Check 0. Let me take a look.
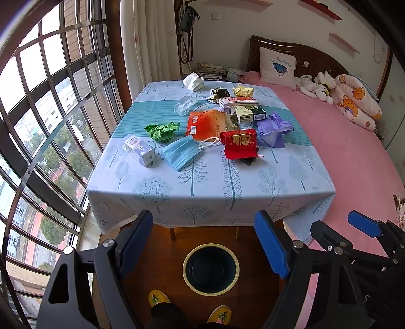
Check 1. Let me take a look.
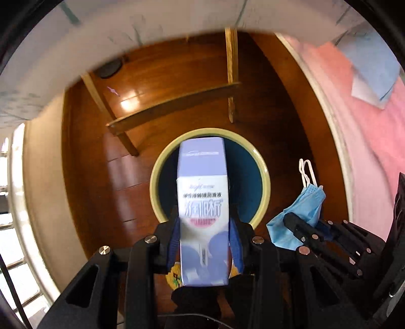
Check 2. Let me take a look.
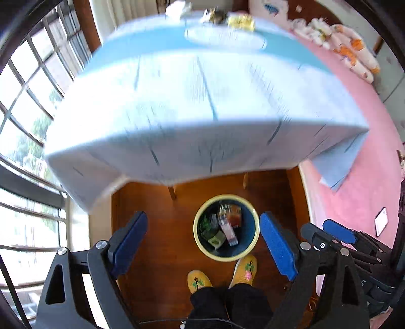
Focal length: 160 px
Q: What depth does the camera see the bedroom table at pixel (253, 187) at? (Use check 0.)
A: 0.322 m.
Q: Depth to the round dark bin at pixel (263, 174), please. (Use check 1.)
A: 0.299 m.
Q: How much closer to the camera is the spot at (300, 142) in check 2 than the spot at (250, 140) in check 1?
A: 0.328 m.
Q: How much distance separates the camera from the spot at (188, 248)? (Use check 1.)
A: 0.097 m.
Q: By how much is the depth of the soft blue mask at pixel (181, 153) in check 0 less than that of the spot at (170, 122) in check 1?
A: 0.186 m.
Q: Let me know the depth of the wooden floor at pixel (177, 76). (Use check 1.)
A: 0.555 m.
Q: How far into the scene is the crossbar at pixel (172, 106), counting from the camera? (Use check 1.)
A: 0.399 m.
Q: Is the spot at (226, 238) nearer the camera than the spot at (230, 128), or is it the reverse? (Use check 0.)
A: The spot at (230, 128).
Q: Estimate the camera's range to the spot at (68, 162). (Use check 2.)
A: 0.172 m.
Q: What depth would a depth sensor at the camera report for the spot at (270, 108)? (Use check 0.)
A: 0.548 m.
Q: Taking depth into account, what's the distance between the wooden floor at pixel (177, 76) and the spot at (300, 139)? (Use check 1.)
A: 0.581 m.
